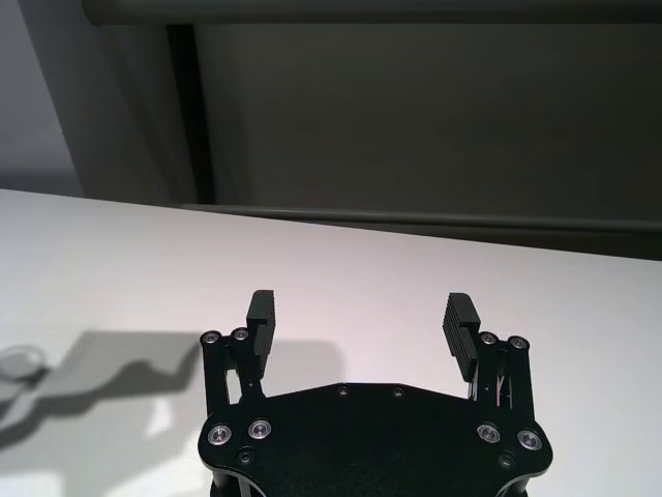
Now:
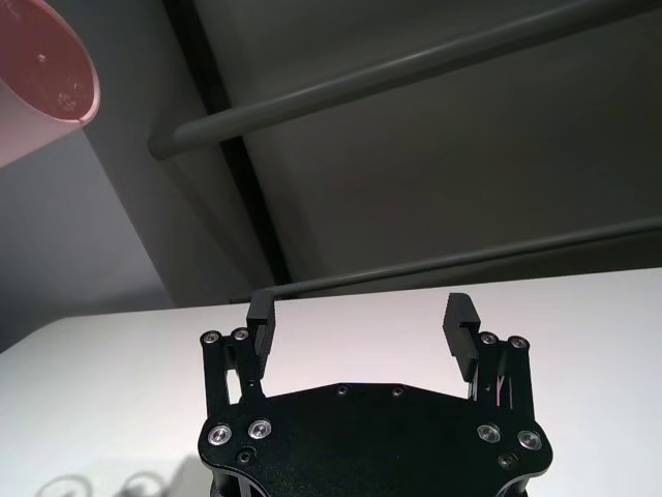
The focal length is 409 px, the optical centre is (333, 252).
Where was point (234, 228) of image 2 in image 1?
[166, 131]
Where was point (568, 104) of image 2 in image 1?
[526, 91]
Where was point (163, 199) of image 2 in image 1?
[91, 72]
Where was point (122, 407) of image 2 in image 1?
[14, 290]
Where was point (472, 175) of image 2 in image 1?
[423, 137]
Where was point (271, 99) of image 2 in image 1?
out of view
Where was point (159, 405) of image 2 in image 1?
[63, 294]
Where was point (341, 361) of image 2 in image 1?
[279, 281]
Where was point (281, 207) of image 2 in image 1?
[223, 122]
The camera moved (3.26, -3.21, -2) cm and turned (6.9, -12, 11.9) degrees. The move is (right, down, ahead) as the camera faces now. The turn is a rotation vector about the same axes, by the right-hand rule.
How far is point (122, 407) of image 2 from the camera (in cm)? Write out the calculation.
Match in image 1: (14, 290)
Lens distortion: small
Corrected for the turn = (14, 290) rotated by (-6.9, 12, -11.9) degrees = (145, 383)
Parallax in y = 383 - 407 = -24 px
Pixels from centre = 383 - 252 = 131 px
Depth = (focal length * move down - pixels from centre * move ahead) / parallax = (409 * (-3.21) - 131 * (-2)) / (-24) = (-1312.89 - (-262)) / (-24) = -1050.89 / (-24) = 43.8 cm
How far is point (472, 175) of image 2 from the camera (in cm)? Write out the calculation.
Match in image 1: (423, 137)
Lens distortion: small
Corrected for the turn = (423, 137) rotated by (-6.9, 12, -11.9) degrees = (491, 157)
Parallax in x = 491 - 472 = 19 px
Pixels from centre = 491 - 333 = 158 px
Depth = (focal length * move right - pixels from centre * move ahead) / parallax = (409 * 3.26 - 158 * (-2)) / 19 = (1333.34 - (-316)) / 19 = 1649.34 / 19 = 86.8 cm
